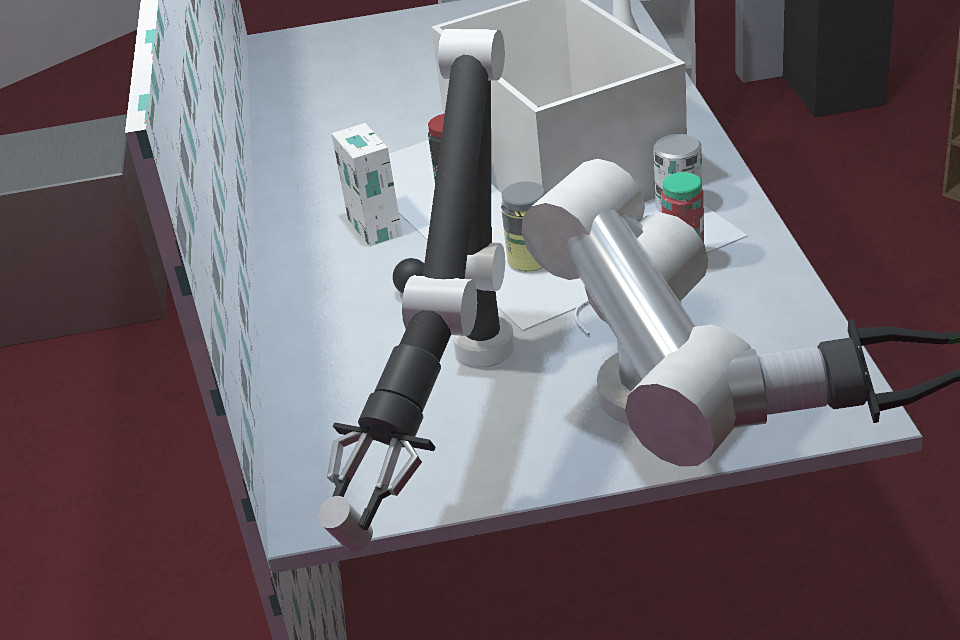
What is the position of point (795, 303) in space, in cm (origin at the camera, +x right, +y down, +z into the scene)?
(44.9, -2.3, 195.9)

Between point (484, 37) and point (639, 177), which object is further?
point (639, 177)

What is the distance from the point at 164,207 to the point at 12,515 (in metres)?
1.98

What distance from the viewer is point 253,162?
8.107 feet

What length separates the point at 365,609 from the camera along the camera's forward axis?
108.65 inches

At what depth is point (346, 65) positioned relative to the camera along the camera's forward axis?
2.76 metres

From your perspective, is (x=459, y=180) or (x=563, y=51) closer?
(x=459, y=180)

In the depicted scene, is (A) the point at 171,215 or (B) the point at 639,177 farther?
(B) the point at 639,177

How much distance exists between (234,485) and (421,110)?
3.808 feet

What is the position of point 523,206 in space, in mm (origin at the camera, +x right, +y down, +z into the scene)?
(64, -166, 2020)

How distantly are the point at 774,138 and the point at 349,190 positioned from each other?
2213 millimetres

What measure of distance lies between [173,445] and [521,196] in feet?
4.97

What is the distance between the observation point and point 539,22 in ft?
7.87

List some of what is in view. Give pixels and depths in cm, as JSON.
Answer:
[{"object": "box", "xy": [367, 184], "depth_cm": 214.1}]

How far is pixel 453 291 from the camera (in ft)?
5.13

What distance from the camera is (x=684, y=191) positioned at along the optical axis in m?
1.98

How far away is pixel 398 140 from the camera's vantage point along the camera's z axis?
2.48m

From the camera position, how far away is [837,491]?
288.5 centimetres
